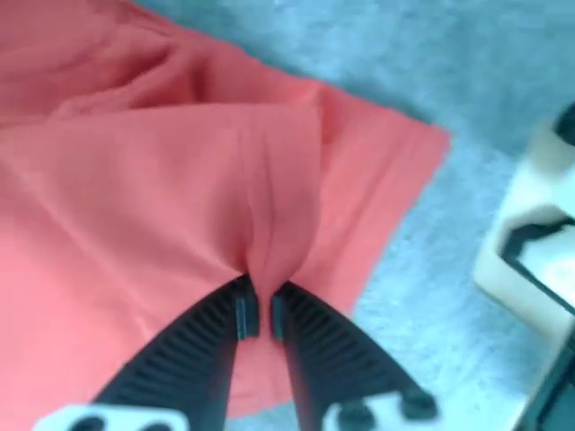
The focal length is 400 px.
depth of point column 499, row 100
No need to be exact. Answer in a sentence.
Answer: The depth of point column 499, row 100 is 145 mm.
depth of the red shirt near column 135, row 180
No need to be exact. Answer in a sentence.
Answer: The depth of the red shirt near column 135, row 180 is 131 mm.
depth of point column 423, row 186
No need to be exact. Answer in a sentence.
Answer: The depth of point column 423, row 186 is 156 mm.
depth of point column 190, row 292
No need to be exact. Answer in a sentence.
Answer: The depth of point column 190, row 292 is 150 mm.
